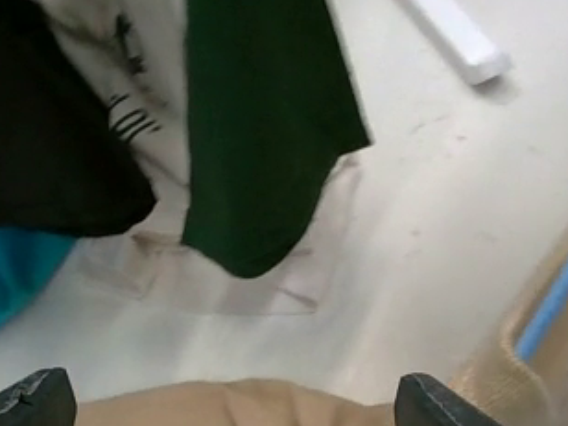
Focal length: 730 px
Q1. Pixel x=65, y=406 and pixel x=111, y=246: how much farther off is the second one?
A1. 15.8in.

Q2. Checking: how far is pixel x=113, y=384 from my camera right now?
A2. 20.1in.

Q3. At what distance from the camera does pixel x=565, y=168 appear?
A3. 23.1in.

Q4. how far between pixel x=111, y=246 and pixel x=65, y=406
A4. 16.1in.

Q5. nearer the camera? pixel x=54, y=139 or pixel x=452, y=319
A5. Pixel x=54, y=139.

